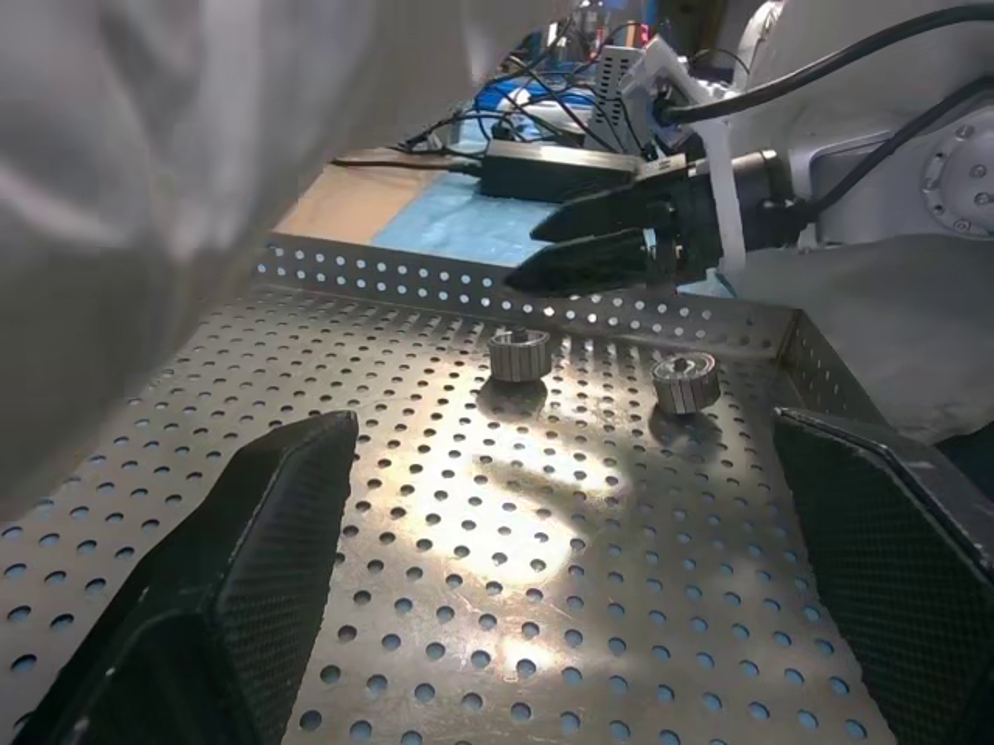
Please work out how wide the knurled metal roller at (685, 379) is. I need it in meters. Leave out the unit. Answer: 0.033
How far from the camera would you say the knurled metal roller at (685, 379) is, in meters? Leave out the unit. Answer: 0.327
